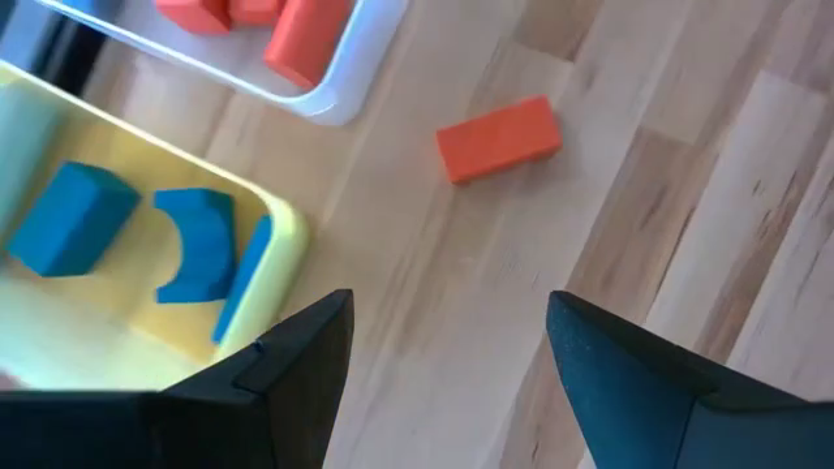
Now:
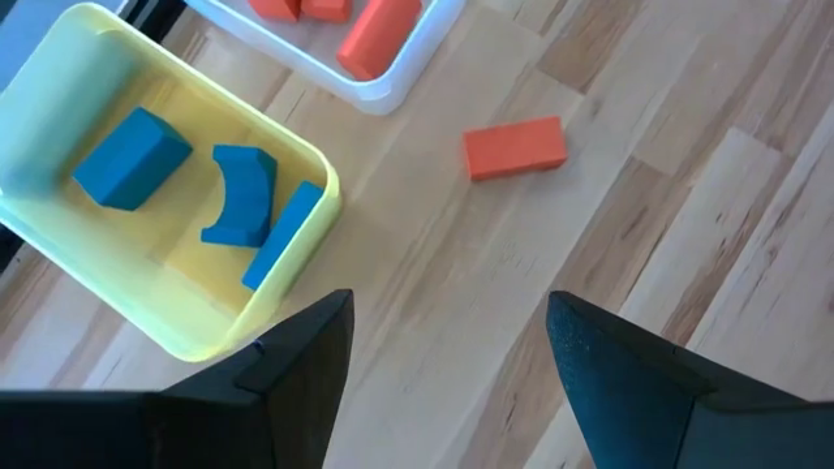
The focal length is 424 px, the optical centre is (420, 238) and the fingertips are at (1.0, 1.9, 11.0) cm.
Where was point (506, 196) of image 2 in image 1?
[498, 197]
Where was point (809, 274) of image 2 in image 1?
out of view
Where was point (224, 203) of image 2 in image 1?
[182, 254]
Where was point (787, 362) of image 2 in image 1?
out of view
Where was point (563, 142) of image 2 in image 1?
[555, 125]
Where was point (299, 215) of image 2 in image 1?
[260, 257]
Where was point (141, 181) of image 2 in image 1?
[85, 242]
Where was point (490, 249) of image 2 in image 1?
[487, 261]
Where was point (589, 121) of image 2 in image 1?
[584, 94]
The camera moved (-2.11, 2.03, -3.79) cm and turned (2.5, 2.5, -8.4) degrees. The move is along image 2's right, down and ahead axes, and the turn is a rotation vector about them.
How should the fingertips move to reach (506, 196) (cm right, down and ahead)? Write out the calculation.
In image 1: (498, 197)
Lens distortion: small
With the camera's turn undone = (498, 197) rotated by (-2.5, -2.5, 8.4) degrees = (483, 226)
Parallax in y = 226 - 196 = 30 px
Pixels from centre = 226 - 238 = -12 px
Depth = (focal length × move down - pixels from centre × move ahead) / parallax = (424 × 2.03 - (-12) × (-3.79)) / 30 = (860.72 - 45.48) / 30 = 815.24 / 30 = 27.2 cm
Right of the camera = (x - centre x) × depth / focal length = (506 - 420) × 27.2 / 424 = 5.5 cm
Down from the camera = (y - centre y) × depth / focal length = (196 - 238) × 27.2 / 424 = -2.7 cm
Offset = (right, down, depth) - fingertips = (5.5, -2.7, 27.2) - (1.0, 1.9, 11.0) = (4.5, -4.6, 16.2) cm
If I closed now, would that point be between the fingertips? no
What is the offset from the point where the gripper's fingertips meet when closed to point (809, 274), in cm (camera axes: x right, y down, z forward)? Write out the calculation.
In image 1: out of view, so can't triangulate
Depth by eye ≈ 25.3 cm
Right of the camera ≈ 23.6 cm
Down from the camera ≈ 2.2 cm
Offset = (right, down, depth) - fingertips = (23.6, 2.2, 25.3) - (1.0, 1.9, 11.0) = (22.6, 0.3, 14.3) cm
If I closed now, would that point be between the fingertips? no
